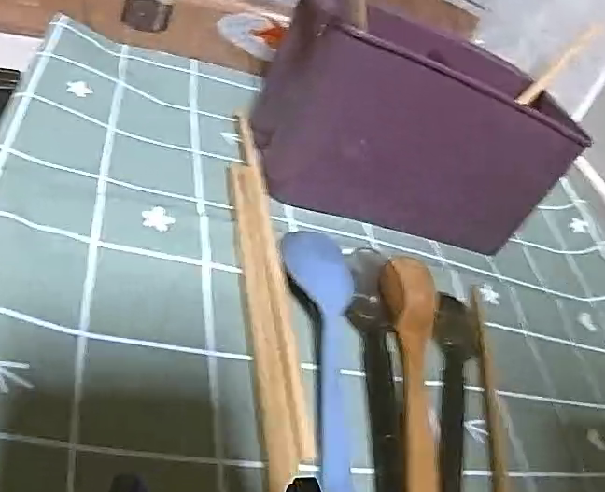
Prompt: Of the surface at column 74, row 46 and the surface at column 76, row 387, which has the smaller depth?
(A) the surface at column 76, row 387
(B) the surface at column 74, row 46
Response: A

Prompt: Estimate how far the surface at column 74, row 46 lies from the surface at column 492, row 3 in the physical scene.
(A) 178.0 cm
(B) 31.9 cm
(C) 100.4 cm
(D) 56.6 cm
Response: B

Prompt: Tell me the distance from the viewpoint to the surface at column 170, row 62.
(A) 140.8 cm
(B) 73.8 cm
(C) 268.4 cm
(D) 38.7 cm
Response: D

Prompt: For this image, determine the depth of the surface at column 562, row 422.
(A) 6.0 cm
(B) 13.0 cm
(C) 28.1 cm
Response: C

Prompt: what is distance of the surface at column 186, row 458 to the camera
(A) 77.4 cm
(B) 17.7 cm
(C) 162.1 cm
(D) 37.0 cm
Response: B

Prompt: nearer the camera? the surface at column 492, row 3 or the surface at column 104, row 253
(A) the surface at column 104, row 253
(B) the surface at column 492, row 3
Response: A

Prompt: In the actual world, the surface at column 76, row 387 is how far from the surface at column 104, row 253?
(A) 2.6 cm
(B) 1.6 cm
(C) 6.8 cm
(D) 4.2 cm
Response: C

